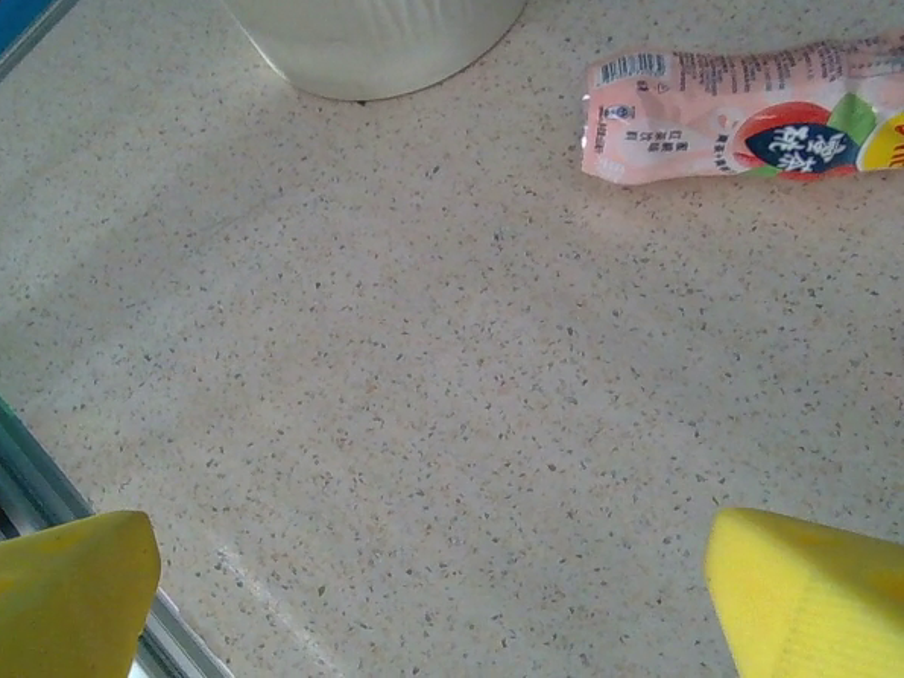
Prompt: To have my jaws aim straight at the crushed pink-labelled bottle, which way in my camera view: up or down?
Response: up

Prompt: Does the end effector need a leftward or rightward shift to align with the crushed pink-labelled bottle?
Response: right

